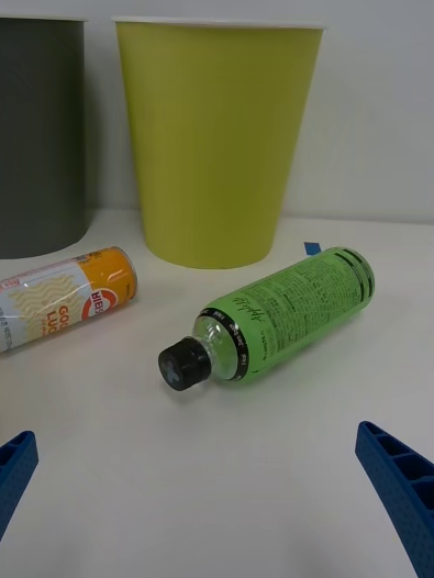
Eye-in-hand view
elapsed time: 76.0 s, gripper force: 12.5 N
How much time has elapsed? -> 76.0 s
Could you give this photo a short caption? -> A bottle and a can lie on a white surface in front of two bins.
In this image, which is closer: pixel (166, 80) or the green bottle seen at (285, 314)? -> The green bottle seen at (285, 314)
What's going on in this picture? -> A gripper's blue fingers reach in from the bottom corners toward a white surface where a green-wrapped bottle and an orange and white can lie on their sides, with a dark gray and a yellow-green container behind them.
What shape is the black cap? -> A short cylinder
